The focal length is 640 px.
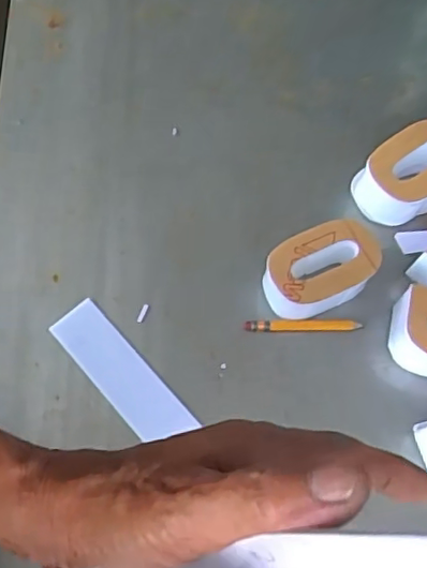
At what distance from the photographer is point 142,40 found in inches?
23.02

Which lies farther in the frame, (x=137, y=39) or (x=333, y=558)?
(x=137, y=39)

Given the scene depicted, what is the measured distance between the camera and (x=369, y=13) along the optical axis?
60.7 cm

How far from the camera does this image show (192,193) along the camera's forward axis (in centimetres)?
53.6

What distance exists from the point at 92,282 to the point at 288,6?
0.330 meters

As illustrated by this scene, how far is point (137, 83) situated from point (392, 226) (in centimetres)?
25.7

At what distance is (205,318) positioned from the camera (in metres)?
0.497

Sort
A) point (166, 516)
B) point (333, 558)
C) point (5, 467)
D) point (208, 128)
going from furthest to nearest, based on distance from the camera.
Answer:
point (208, 128), point (5, 467), point (166, 516), point (333, 558)

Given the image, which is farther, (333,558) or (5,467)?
(5,467)

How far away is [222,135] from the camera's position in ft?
1.812

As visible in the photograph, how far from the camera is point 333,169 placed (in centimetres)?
55.1

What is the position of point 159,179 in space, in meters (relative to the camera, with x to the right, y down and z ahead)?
(-0.046, -0.090, 0.544)

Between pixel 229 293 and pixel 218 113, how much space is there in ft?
0.554

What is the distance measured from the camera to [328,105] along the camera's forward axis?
22.52 inches

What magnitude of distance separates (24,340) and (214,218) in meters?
0.179

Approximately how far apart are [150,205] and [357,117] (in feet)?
0.671

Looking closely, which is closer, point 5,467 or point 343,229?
point 5,467

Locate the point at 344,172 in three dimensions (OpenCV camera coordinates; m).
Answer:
(0.113, -0.097, 0.551)

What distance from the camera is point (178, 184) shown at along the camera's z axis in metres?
0.541

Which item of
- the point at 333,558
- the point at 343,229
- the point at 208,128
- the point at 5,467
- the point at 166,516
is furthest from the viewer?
the point at 208,128

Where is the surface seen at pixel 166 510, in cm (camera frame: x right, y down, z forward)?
(-1.5, 7.5, 21.2)

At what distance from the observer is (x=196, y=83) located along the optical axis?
1.863 feet

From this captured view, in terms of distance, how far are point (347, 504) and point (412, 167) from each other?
378 mm
